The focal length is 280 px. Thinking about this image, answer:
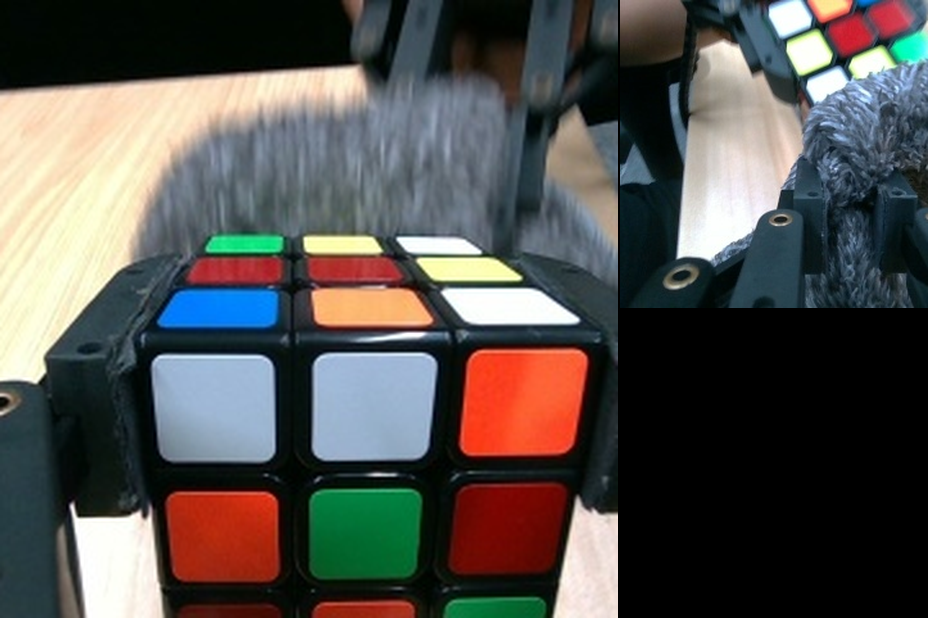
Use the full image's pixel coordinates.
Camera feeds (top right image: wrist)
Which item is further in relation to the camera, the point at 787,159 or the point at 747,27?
the point at 787,159

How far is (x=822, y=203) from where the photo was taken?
0.072 meters

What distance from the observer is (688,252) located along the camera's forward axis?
213 mm

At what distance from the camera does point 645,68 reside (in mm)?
410

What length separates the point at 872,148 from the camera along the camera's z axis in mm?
76

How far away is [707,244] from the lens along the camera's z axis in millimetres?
215

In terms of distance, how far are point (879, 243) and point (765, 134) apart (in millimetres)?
228

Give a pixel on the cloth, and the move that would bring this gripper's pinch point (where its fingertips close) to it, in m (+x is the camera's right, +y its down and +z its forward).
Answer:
[920,143], offset (0.017, -0.012, -0.032)

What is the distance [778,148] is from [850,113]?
19.7 centimetres

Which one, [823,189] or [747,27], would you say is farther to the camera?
[747,27]

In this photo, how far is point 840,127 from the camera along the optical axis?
77 mm

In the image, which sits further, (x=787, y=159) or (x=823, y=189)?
(x=787, y=159)

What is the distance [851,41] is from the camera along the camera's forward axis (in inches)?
4.24

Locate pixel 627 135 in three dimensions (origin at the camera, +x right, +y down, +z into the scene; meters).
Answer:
(-0.713, -0.092, 1.495)

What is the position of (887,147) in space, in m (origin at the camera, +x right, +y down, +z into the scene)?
(0.033, -0.002, 0.077)

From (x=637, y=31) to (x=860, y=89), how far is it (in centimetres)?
28.9

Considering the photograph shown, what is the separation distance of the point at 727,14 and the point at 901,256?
4.54 inches

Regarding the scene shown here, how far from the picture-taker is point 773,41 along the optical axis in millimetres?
113
